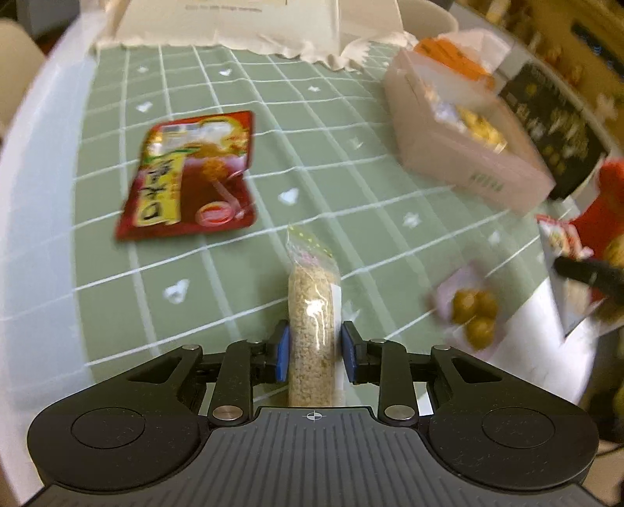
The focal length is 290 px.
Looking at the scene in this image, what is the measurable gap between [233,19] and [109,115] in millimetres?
236

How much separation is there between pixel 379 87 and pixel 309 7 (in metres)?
0.165

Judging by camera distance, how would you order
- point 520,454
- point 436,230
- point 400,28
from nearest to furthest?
1. point 520,454
2. point 436,230
3. point 400,28

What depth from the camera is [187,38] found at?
300 millimetres

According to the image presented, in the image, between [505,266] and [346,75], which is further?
[346,75]

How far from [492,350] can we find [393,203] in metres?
0.153

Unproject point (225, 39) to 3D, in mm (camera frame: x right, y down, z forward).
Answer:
(-123, -307, 314)

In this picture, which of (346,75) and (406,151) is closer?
(406,151)

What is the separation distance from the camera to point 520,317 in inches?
8.90

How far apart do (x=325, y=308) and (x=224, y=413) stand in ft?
0.271

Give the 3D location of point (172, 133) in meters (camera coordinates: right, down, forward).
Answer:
(-0.118, -0.105, 0.210)

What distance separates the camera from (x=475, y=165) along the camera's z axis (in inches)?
9.94

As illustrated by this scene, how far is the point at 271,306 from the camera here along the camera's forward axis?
0.173 metres

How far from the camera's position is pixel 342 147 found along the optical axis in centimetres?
26.3

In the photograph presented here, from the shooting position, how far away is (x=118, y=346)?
136mm

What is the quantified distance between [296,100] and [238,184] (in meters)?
0.158

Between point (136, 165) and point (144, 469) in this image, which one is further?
point (136, 165)

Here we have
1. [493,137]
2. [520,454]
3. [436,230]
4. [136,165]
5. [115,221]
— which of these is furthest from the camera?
[493,137]

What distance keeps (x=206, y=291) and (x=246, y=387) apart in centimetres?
10.8

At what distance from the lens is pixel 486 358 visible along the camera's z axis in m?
0.195

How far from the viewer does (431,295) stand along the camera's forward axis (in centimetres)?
20.9

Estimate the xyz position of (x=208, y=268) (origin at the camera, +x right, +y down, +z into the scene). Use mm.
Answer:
(-65, 7, 173)

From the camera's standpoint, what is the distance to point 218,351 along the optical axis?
0.500 feet
